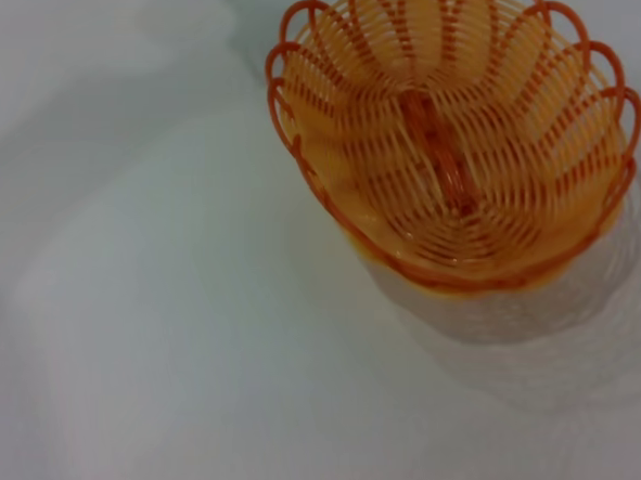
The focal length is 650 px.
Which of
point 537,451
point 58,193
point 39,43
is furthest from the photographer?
point 39,43

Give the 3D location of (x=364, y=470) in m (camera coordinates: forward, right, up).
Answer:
(0.236, 0.016, -0.083)

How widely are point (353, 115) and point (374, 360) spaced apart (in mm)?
115

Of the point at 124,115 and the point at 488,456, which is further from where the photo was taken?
the point at 124,115

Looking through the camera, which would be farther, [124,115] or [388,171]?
[124,115]

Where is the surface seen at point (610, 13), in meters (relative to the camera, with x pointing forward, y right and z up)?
(0.374, 0.164, 0.128)

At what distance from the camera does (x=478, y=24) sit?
1.014 feet

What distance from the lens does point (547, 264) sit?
22.7cm

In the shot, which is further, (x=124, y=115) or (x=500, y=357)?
(x=124, y=115)

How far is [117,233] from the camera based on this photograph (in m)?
0.314

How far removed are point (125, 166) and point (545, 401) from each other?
22.9cm

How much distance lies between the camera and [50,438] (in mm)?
256

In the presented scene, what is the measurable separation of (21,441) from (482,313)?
188 mm

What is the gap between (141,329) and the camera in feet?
0.920

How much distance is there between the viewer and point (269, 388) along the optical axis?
258mm

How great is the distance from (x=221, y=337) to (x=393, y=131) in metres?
0.119

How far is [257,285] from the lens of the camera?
288 mm

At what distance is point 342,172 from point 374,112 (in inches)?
1.63

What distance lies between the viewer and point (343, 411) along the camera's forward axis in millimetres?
250

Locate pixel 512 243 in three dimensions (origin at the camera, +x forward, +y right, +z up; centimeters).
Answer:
(25.8, 7.6, -0.1)

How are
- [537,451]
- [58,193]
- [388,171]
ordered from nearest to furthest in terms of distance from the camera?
[537,451] → [388,171] → [58,193]

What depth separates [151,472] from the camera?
0.243 metres

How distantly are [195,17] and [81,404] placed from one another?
25.2cm
